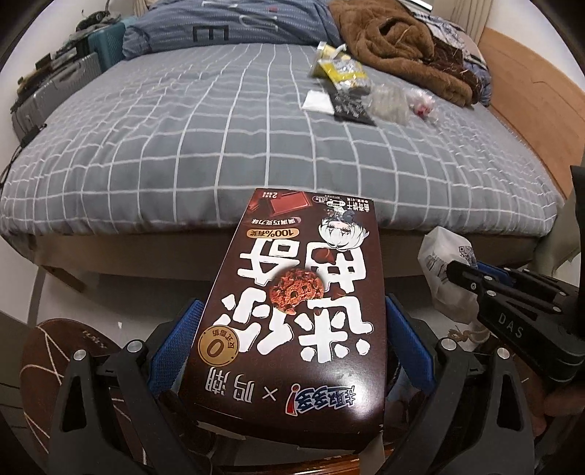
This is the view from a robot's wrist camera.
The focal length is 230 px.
(1) I want to know how far the brown cookie box at (303, 255) is from the camera. (in metres) No need to be exact. Just the number.
Solution: 0.12
(2) Camera-wise, the surface at (322, 197) or the surface at (124, 333), which is closer?
Solution: surface at (322, 197)
(3) What depth does the camera see the surface at (217, 338) at (metres)? No need to be exact. Just the number.
Solution: 0.09
(4) Looking at this photo, is the surface at (299, 425) farther from the camera than the surface at (124, 112)?
Solution: No.
(5) What's the distance to the surface at (414, 253) from the camera position (metres)? No need to be exact. Just the number.
Solution: 0.36
(6) Camera-to-surface at (211, 66) range (metres)? No need to be exact. Just the number.
Solution: 0.40
(7) If you measured straight from the surface at (124, 112) to the brown cookie box at (303, 255) with a ruler, what would you get (metres)? No need to be exact. Just the number.
Solution: 0.38
